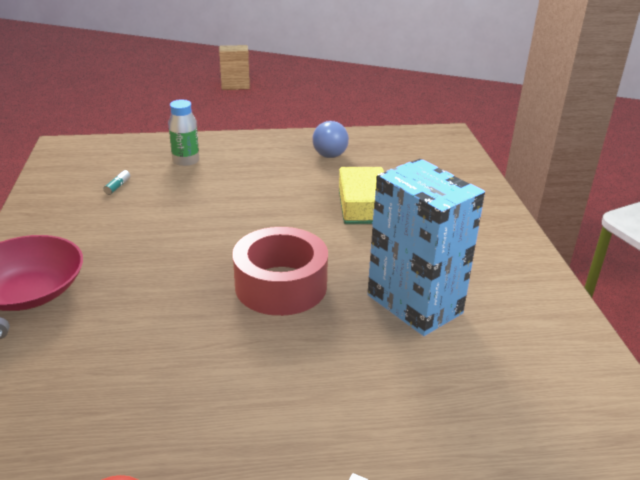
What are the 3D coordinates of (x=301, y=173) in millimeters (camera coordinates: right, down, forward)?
(-28, -101, 1030)

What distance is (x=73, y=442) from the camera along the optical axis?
0.60 meters

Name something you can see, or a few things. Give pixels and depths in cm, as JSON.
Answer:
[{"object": "bowl", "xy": [36, 270], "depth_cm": 80.4}, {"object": "bottle", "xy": [183, 134], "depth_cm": 101.4}]

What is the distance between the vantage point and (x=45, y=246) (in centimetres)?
81.2

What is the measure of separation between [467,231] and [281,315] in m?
0.22

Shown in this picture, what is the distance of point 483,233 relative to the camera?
2.952 feet

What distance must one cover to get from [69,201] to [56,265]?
170 mm

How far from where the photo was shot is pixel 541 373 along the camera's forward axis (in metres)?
0.68

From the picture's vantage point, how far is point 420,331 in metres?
0.73

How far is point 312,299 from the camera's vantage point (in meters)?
0.76

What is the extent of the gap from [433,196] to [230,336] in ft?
0.85

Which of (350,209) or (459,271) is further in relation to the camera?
(350,209)

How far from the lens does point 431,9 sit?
149.29 inches

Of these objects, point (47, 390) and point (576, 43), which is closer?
point (47, 390)

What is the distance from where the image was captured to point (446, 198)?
658 millimetres

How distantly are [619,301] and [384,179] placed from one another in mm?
1794

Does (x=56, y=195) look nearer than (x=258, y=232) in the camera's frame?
No

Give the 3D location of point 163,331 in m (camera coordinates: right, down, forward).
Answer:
(-0.168, 0.098, 0.725)
